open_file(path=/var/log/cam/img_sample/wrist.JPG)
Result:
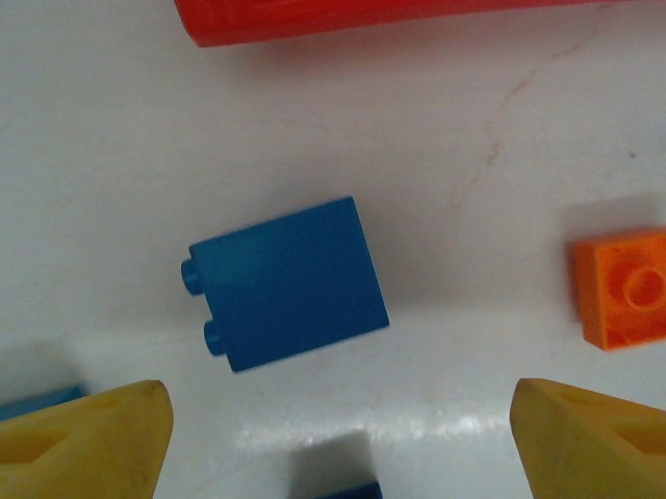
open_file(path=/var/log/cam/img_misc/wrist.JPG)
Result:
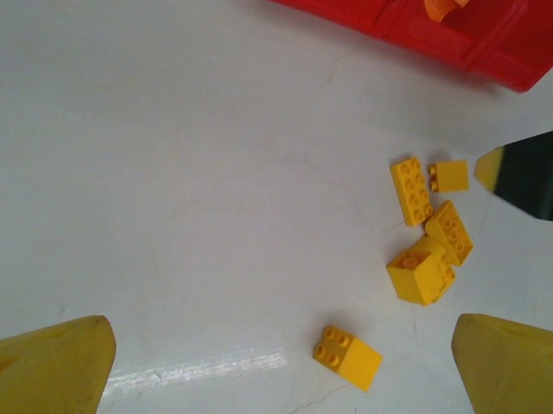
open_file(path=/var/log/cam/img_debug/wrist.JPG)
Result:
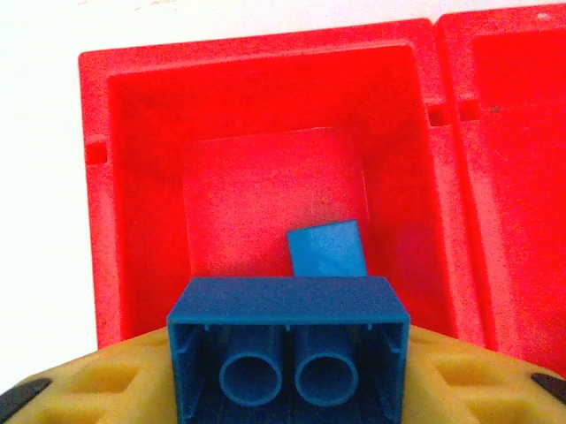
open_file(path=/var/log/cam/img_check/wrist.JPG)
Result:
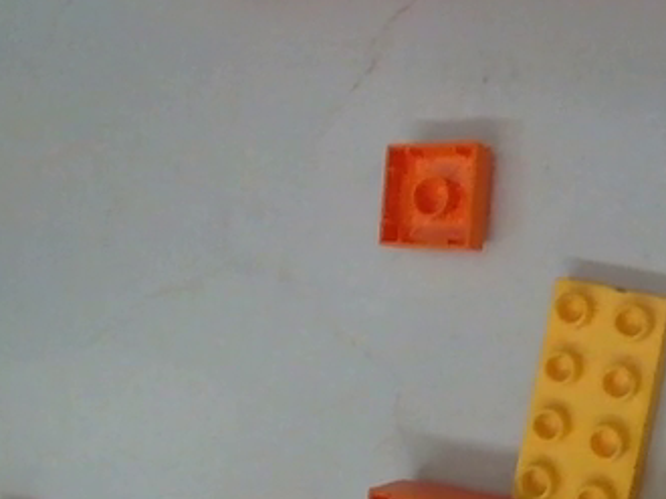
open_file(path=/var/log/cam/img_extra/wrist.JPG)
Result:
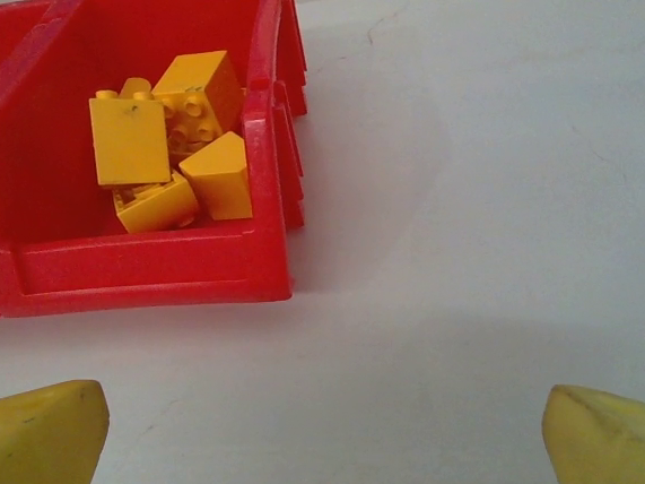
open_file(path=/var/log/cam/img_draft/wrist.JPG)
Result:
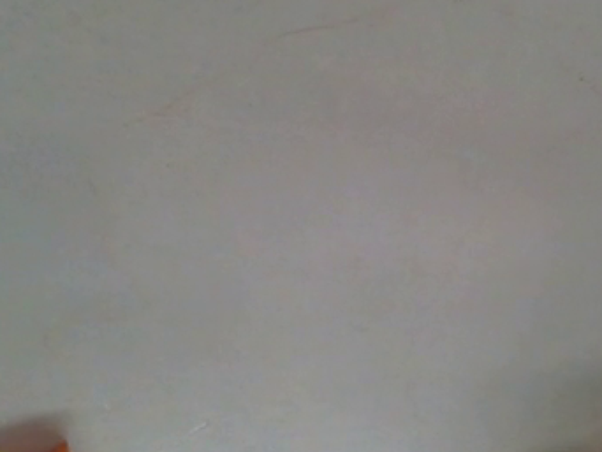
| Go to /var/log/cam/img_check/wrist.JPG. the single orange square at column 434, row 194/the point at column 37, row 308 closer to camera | The single orange square at column 434, row 194. |
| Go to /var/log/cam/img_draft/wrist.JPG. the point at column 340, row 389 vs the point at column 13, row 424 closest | The point at column 13, row 424. |
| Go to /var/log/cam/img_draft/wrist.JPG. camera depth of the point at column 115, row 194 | 181 mm. |
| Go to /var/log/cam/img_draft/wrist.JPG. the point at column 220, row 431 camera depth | 194 mm. |
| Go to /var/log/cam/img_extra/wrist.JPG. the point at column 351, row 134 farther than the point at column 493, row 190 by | 41 mm. |
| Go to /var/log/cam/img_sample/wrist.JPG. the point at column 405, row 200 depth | 122 mm. |
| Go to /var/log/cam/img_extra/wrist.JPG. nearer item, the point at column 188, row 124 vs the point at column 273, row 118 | The point at column 273, row 118. |
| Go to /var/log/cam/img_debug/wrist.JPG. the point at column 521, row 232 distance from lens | 186 mm. |
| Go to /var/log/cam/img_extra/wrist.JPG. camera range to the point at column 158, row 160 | 205 mm. |
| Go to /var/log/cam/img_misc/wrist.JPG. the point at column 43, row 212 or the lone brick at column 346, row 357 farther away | The lone brick at column 346, row 357. |
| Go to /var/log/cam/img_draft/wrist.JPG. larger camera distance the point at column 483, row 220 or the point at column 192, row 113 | The point at column 483, row 220. |
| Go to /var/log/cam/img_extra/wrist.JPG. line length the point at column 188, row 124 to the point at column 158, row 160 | 36 mm. |
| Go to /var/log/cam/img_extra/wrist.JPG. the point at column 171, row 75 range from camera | 234 mm. |
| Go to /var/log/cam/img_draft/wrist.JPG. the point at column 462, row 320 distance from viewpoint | 219 mm. |
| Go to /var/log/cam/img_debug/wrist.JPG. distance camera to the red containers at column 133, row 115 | 127 mm. |
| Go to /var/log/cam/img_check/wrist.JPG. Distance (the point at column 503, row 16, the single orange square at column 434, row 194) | 58 mm. |
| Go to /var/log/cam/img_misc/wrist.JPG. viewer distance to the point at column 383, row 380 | 319 mm. |
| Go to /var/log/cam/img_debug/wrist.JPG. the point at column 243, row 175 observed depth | 186 mm. |
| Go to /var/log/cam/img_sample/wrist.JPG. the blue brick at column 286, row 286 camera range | 92 mm. |
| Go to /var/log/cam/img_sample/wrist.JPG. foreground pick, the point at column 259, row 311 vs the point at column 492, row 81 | The point at column 259, row 311. |
